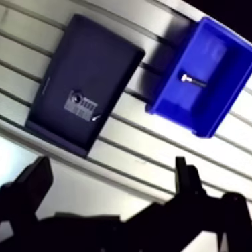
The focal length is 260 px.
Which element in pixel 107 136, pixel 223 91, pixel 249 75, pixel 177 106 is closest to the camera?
pixel 249 75

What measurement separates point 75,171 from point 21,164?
11.3cm

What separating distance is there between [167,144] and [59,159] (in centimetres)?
20.6

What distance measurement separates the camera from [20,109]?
1.476 feet

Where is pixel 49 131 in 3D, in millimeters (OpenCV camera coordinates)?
(-134, 9, 435)

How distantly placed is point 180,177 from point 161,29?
31.0cm

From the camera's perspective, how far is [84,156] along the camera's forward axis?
442mm

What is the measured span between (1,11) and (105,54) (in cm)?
21.2

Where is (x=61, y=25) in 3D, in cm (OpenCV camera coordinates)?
(-11.1, -16.7, 39.7)

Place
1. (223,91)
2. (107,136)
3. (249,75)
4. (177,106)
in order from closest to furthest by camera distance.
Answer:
(249,75) → (223,91) → (177,106) → (107,136)

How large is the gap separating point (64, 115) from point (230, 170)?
0.34 meters

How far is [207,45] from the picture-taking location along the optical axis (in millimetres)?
389

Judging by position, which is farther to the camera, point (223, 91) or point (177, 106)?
point (177, 106)

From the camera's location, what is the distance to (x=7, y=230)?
55.8cm

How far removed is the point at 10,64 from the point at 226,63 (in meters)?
0.38

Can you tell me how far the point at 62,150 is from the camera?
473 mm

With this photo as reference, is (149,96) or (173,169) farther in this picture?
(173,169)

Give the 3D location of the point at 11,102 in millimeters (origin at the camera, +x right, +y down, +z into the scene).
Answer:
(-215, -44, 446)

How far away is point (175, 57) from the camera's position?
37.7 centimetres

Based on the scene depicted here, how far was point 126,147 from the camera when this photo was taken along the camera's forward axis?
1.526 ft

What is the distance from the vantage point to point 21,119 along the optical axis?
0.46 meters

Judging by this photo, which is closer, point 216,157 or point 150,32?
point 150,32

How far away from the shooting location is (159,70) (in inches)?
16.33
